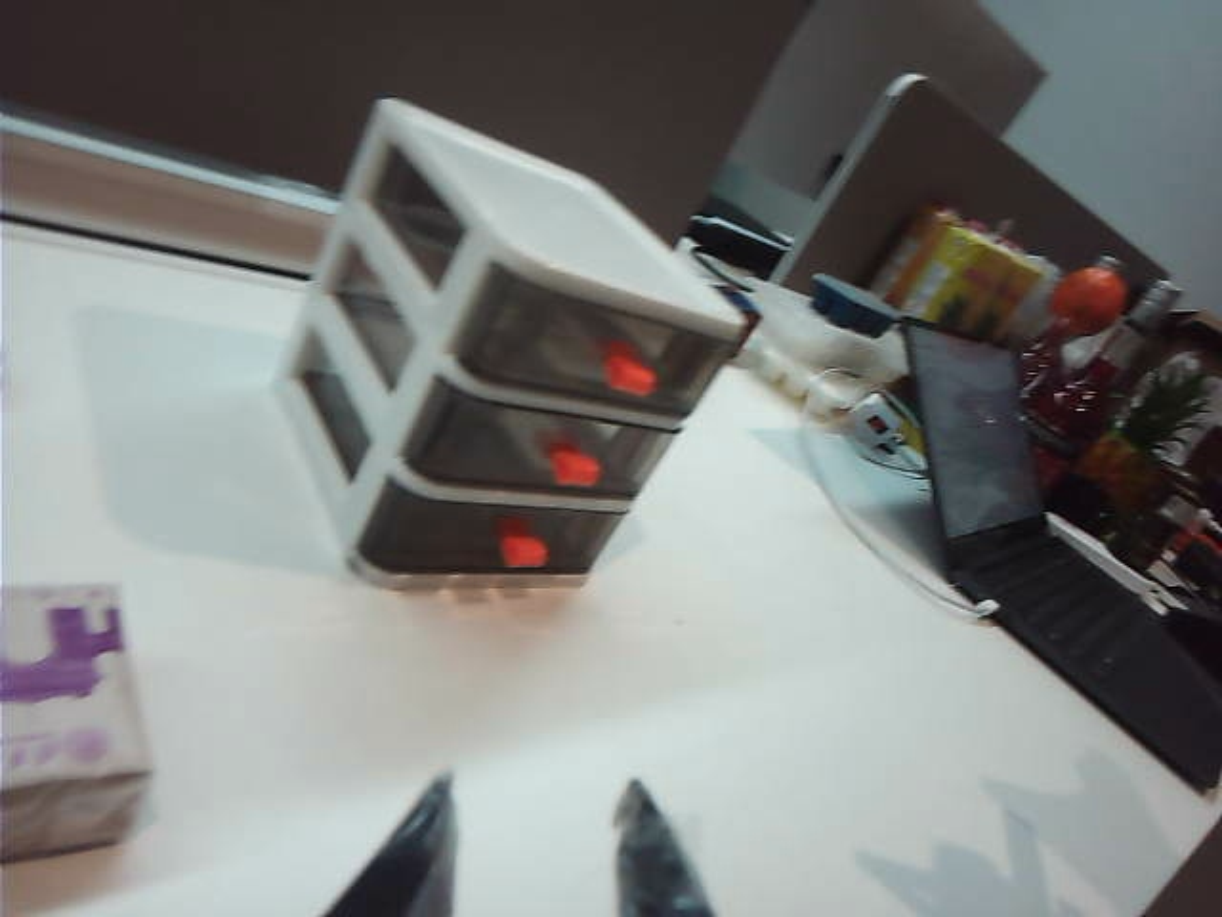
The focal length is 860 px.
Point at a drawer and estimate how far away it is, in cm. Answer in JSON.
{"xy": [518, 365], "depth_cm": 33.9}
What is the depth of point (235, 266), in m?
0.560
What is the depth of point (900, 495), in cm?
84.3
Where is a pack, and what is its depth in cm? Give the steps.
Position in the image: (62, 717)
Opposite edges: (75, 585), (75, 851)
Size in the image = 851 - 585 = 266 px
Real size ~ 7.5 cm
Distance = focal length * real size / size in the image = 860 * 7.5 / 266 = 24.2 cm
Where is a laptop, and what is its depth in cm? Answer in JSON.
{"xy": [1032, 518], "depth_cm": 87.1}
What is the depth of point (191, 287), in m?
0.507
